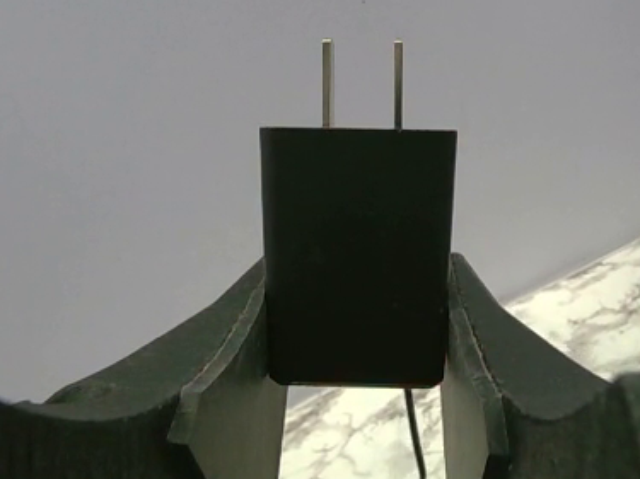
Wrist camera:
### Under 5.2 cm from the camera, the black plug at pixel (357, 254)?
no

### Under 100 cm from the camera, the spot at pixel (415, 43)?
yes

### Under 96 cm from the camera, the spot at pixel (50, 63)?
yes

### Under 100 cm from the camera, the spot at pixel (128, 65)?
yes

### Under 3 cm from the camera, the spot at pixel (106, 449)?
no

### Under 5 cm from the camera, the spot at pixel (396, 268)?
no

